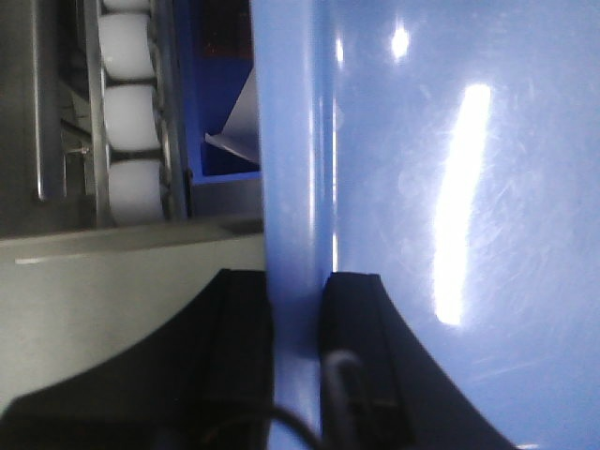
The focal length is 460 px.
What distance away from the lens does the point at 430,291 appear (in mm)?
159

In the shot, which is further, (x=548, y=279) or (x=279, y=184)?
(x=548, y=279)

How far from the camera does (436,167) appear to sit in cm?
15.1

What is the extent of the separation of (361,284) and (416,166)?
6.1 centimetres

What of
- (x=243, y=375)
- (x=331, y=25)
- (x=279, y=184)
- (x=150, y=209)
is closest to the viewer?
(x=243, y=375)

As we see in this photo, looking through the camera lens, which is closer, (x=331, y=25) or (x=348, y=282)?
(x=348, y=282)

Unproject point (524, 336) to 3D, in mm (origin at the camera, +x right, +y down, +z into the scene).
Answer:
(84, 47, 167)

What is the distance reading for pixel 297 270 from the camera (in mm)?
101

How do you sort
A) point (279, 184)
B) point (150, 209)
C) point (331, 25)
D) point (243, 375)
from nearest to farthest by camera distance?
1. point (243, 375)
2. point (279, 184)
3. point (331, 25)
4. point (150, 209)

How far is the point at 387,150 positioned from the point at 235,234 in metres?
0.112

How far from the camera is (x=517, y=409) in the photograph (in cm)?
17.1

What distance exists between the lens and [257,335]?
85 mm

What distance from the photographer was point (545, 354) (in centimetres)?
16.9

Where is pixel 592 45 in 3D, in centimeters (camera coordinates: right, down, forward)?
(9.8, -5.1, 15.0)

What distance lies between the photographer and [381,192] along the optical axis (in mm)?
151

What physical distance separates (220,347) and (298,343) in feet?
0.094

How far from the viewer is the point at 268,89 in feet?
0.322

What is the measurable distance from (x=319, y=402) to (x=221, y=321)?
30 mm

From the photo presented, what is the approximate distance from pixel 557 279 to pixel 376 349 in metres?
0.115

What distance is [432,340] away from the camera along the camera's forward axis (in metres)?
0.161

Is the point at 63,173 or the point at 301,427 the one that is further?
the point at 63,173

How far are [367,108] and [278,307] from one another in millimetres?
74

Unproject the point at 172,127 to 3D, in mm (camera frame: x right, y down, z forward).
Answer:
(-61, -41, 247)
